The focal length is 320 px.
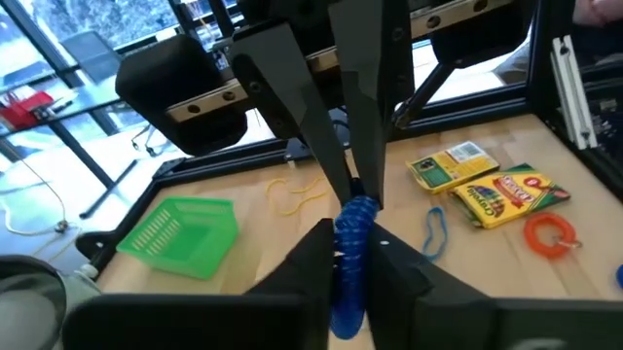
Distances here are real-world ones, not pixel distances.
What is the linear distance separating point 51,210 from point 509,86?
11.488ft

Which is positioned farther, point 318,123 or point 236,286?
point 236,286

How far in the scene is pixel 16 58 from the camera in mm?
3265

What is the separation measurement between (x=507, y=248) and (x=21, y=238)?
3.38 metres

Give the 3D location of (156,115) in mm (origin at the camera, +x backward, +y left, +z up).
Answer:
(-155, 78, 31)

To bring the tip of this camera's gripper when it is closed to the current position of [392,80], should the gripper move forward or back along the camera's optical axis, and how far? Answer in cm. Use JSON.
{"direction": "forward", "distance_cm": 3.3}

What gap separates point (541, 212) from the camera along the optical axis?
35.3cm

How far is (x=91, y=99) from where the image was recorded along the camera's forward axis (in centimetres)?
208.8

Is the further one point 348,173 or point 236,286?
point 236,286

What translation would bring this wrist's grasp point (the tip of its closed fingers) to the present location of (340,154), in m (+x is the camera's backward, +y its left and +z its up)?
(-0.001, 0.001, 0.027)

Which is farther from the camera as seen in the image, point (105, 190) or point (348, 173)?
point (105, 190)

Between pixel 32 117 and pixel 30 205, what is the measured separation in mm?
1393

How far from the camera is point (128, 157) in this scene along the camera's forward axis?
10.375ft

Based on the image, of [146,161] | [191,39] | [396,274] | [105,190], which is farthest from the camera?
[146,161]

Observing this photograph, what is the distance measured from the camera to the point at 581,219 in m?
0.34

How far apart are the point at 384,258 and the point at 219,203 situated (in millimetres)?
426

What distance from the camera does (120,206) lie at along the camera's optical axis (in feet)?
8.01

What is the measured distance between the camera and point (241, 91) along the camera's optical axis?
155mm

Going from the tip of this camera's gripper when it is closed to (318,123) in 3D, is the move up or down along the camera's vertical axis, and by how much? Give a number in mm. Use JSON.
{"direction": "up", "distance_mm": 39}

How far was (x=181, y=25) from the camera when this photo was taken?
307.5 centimetres

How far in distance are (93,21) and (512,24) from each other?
4.03m

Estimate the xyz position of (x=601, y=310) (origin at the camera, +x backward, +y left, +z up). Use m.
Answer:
(-0.035, -0.032, -0.015)

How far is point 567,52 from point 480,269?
1.075ft

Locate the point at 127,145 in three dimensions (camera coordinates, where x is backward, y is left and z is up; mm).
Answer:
(-3434, 2056, 361)

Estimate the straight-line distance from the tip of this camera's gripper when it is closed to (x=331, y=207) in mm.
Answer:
361

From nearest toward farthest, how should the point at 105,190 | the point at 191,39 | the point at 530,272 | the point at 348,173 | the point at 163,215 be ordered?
1. the point at 348,173
2. the point at 191,39
3. the point at 530,272
4. the point at 163,215
5. the point at 105,190

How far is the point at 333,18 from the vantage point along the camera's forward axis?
0.12 meters
